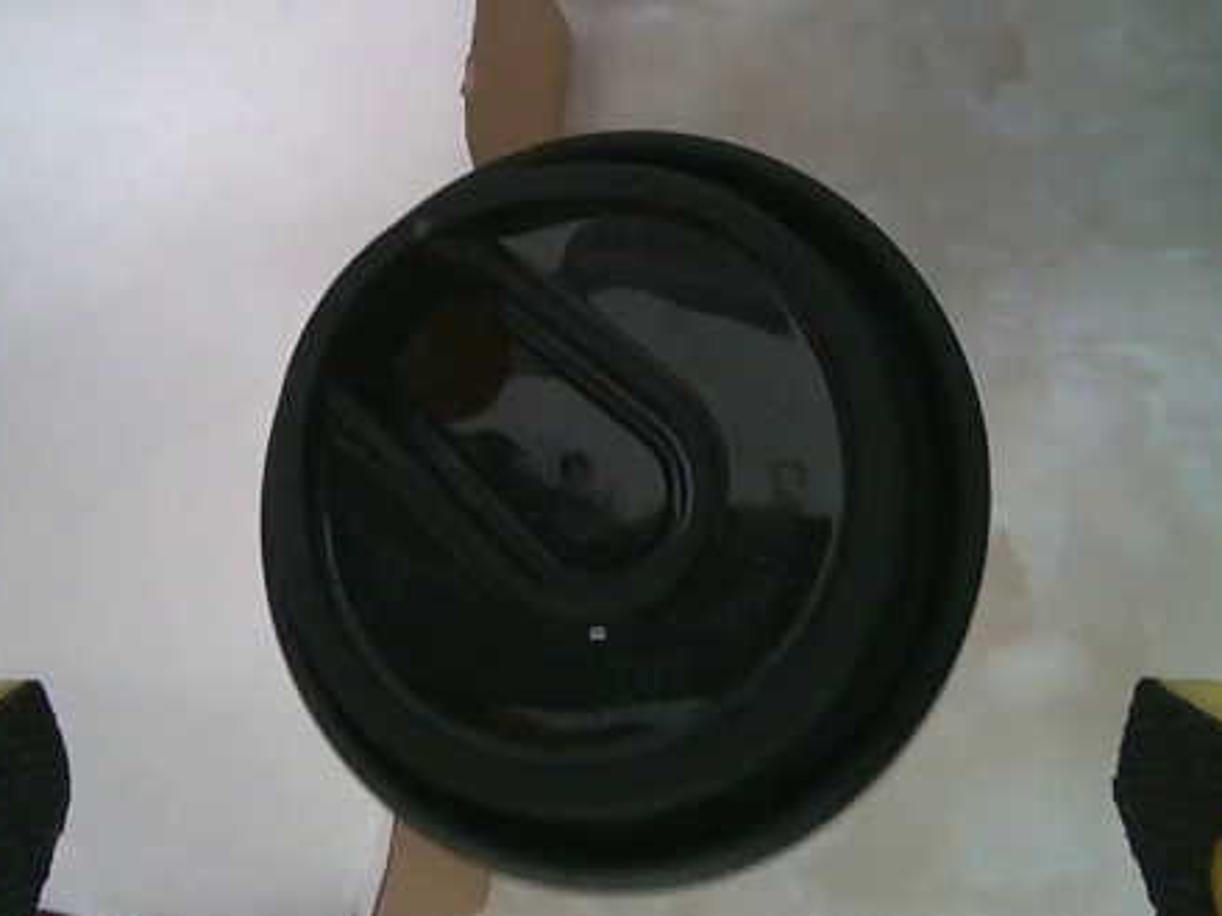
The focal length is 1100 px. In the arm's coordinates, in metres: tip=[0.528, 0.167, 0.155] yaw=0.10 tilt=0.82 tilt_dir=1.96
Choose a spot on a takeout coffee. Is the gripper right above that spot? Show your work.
Takeout coffee: at (622, 516)
Going straight down, the gripper lands at: (641, 731)
Gap right in the image ~ -0.001 m
Gap up in the image ~ 0.022 m
Image right, in the arm's axes = (cos(yaw), sin(yaw)) = (cos(0.10), sin(0.10)) = (0.995, 0.100)
Image up, in the arm's axes = (-sin(yaw), cos(yaw)) = (-0.100, 0.995)
Move = gap right * image right + gap up * image up = -0.001 * (0.995, 0.100) + 0.022 * (-0.100, 0.995) = (-0.003, 0.022) m
New position = tip + move = (0.528, 0.167) + (-0.003, 0.022) = (0.525, 0.189) m
Distance to move = sqrt((-0.003)**2 + 0.022**2) = 0.022 m
Lined up (within 0.02 m)? 0.022 >= 0.02, so no
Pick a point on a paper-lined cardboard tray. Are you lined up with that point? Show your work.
Paper-lined cardboard tray: at (90, 316)
Going straight down, the gripper lands at: (641, 731)
Gap right in the image ~ -0.139 m
Gap up in the image ~ 0.082 m
Image right, in the arm's axes = (cos(yaw), sin(yaw)) = (cos(0.10), sin(0.10)) = (0.995, 0.100)
Image up, in the arm's axes = (-sin(yaw), cos(yaw)) = (-0.100, 0.995)
Move = gap right * image right + gap up * image up = -0.139 * (0.995, 0.100) + 0.082 * (-0.100, 0.995) = (-0.147, 0.068) m
New position = tip + move = (0.528, 0.167) + (-0.147, 0.068) = (0.381, 0.235) m
Distance to move = sqrt((-0.147)**2 + 0.068**2) = 0.162 m
Lined up (within 0.02 m)? 0.162 >= 0.02, so no
